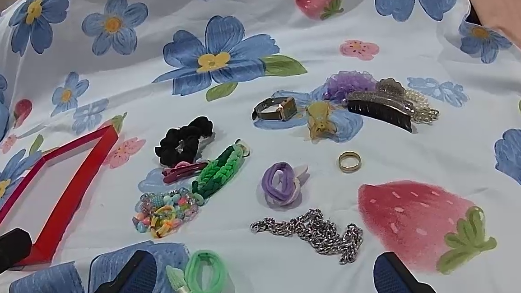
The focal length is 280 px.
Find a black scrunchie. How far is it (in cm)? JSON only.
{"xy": [185, 140], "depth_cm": 33.4}
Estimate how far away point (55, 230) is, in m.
0.254
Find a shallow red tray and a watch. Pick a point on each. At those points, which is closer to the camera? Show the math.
Shallow red tray: at (62, 212), depth ≈ 27.6 cm
Watch: at (278, 109), depth ≈ 35.5 cm
Depths: 27.6 < 35.5
Closer to the camera: shallow red tray
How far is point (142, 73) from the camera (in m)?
0.588
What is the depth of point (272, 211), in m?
0.241
